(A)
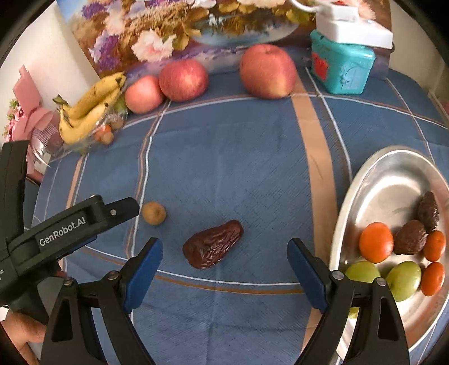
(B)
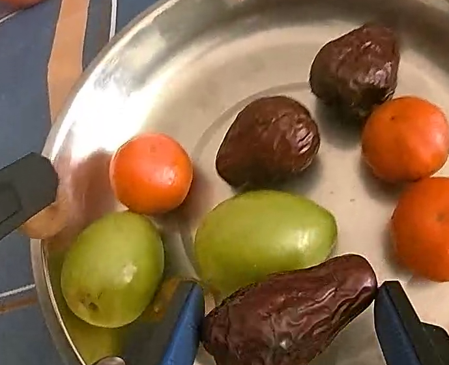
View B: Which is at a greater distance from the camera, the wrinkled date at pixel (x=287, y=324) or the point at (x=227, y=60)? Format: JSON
{"answer": "point at (x=227, y=60)"}

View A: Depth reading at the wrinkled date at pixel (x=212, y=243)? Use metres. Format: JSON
{"answer_m": 0.133}

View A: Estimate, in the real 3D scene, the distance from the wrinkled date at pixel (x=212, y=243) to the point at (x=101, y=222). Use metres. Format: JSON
{"answer_m": 0.086}

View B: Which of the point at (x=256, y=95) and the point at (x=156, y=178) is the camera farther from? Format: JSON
{"answer": "point at (x=256, y=95)"}

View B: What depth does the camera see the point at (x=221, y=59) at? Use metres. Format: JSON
{"answer_m": 0.202}

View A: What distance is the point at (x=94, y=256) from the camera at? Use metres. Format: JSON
{"answer_m": 0.190}

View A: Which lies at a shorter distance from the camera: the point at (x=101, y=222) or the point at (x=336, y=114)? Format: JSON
{"answer": "point at (x=101, y=222)"}

